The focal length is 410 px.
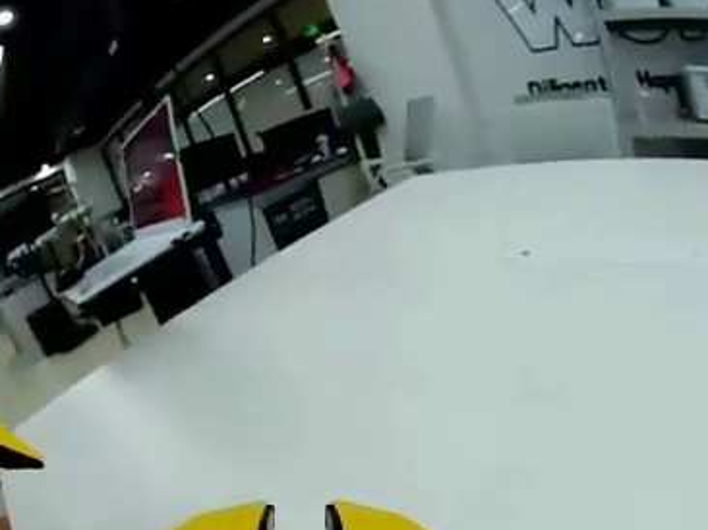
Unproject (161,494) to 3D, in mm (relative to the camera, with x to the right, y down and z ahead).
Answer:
(-141, 172, 248)

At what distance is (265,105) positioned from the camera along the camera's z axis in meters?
3.84

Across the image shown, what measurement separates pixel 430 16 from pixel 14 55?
3235 mm

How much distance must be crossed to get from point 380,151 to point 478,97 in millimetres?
739

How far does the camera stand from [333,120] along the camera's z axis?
263.3cm

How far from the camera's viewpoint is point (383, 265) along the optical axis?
1.881 ft

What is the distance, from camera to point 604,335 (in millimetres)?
293

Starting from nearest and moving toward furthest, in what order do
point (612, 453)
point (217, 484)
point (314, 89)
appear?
point (612, 453) → point (217, 484) → point (314, 89)

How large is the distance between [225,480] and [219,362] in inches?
7.56

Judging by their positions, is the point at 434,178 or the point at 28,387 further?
the point at 28,387

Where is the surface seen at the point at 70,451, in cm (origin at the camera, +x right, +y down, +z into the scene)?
(-29.2, 19.2, 32.0)

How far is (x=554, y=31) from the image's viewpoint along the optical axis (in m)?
1.89

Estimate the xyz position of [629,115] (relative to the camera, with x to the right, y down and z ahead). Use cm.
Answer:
(157.0, -86.7, 182.1)

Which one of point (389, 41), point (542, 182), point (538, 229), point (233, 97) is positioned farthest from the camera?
point (233, 97)

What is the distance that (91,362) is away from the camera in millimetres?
2458

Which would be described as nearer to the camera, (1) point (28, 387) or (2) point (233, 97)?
(1) point (28, 387)

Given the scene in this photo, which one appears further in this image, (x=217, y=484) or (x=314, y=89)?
(x=314, y=89)

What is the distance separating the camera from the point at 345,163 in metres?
2.49

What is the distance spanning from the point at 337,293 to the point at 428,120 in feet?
5.97

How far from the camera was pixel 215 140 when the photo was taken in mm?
2662

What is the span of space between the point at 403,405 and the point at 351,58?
102.36 inches

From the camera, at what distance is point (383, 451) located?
0.25m

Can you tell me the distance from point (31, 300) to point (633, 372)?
4.04 metres
